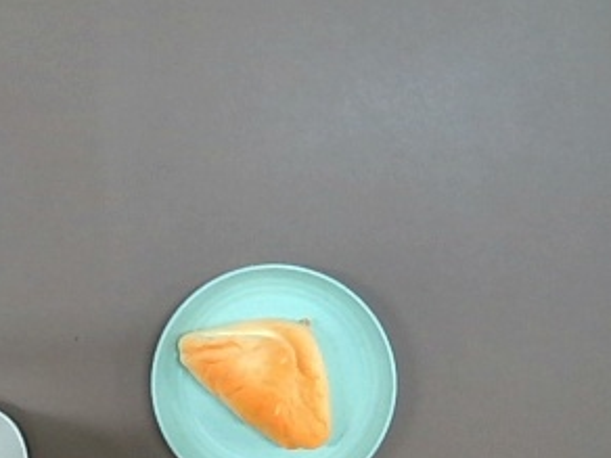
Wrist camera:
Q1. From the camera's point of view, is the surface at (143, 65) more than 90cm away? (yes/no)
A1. no

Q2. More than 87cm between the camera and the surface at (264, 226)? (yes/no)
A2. no

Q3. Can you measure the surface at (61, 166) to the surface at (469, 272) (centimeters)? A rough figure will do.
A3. 35cm

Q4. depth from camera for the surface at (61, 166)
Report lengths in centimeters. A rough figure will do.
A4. 66cm

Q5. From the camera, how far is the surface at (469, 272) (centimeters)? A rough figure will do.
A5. 68cm

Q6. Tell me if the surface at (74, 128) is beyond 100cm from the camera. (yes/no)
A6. no

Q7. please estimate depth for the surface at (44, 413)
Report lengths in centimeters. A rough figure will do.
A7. 67cm

